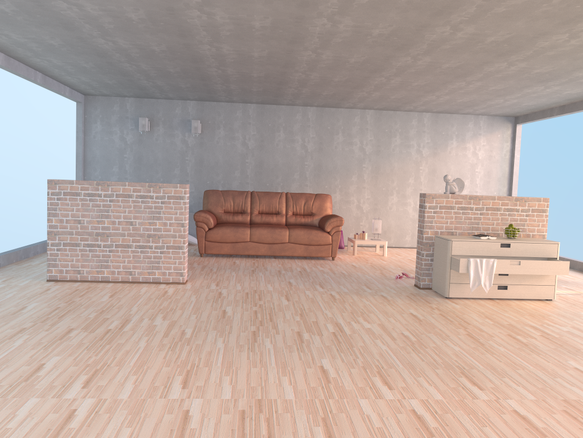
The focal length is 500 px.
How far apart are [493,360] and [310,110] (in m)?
6.38

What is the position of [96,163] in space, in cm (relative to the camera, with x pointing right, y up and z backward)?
(-337, 95, -873)

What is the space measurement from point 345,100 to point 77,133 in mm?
4553

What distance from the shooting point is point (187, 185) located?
17.3 feet

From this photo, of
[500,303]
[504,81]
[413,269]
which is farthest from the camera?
[413,269]

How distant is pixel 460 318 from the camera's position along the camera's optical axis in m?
4.38

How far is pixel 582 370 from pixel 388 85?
459 centimetres

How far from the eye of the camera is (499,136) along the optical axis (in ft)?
30.4

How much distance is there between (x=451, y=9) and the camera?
3.84m

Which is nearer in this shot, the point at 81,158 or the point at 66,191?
the point at 66,191

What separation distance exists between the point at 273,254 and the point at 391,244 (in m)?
2.84

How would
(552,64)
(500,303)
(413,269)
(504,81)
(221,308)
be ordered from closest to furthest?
(221,308)
(500,303)
(552,64)
(504,81)
(413,269)

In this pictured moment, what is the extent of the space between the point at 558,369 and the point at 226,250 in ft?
16.0

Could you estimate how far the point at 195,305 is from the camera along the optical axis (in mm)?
4481

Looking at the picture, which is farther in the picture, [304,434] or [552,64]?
[552,64]

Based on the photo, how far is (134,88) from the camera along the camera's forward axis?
774cm

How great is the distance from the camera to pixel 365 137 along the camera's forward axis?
29.8 feet

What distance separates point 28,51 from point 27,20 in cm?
131

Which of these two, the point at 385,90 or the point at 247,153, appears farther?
the point at 247,153

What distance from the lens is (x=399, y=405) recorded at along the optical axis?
259 centimetres

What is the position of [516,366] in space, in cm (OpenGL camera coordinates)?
(144, -94, -323)

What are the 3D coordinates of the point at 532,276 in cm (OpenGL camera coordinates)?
(247, -59, -518)

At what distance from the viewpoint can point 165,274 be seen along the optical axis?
5.33 metres
